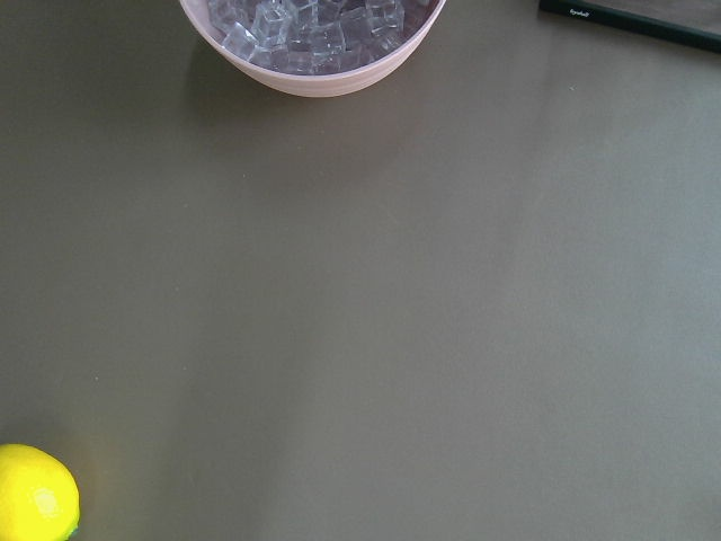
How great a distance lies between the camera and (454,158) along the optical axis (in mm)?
435

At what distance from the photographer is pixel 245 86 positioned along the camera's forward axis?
0.445 m

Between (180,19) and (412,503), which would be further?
(180,19)

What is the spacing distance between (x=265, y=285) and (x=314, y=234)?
5.8cm

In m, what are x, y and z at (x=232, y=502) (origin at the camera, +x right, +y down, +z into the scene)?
(-0.100, 0.181, 0.404)

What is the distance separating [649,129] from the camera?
43.5 cm

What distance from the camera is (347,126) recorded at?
1.441ft

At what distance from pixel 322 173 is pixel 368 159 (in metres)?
0.040

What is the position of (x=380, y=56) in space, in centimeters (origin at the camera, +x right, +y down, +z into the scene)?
(1.3, -15.5, 38.1)

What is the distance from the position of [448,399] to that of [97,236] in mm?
316

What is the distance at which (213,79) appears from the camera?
44.6cm

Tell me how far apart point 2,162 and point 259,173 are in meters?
0.219

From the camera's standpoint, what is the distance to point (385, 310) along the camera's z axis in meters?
0.420

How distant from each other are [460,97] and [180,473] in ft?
1.249

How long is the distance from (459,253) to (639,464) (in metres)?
0.215

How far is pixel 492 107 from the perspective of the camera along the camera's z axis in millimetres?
439

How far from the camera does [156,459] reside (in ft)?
1.341

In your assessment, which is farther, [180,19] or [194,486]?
[180,19]

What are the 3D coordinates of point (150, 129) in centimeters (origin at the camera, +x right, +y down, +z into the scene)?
(-17.9, -11.8, 44.1)

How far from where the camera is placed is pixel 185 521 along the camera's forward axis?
15.86 inches

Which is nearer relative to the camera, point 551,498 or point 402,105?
point 551,498
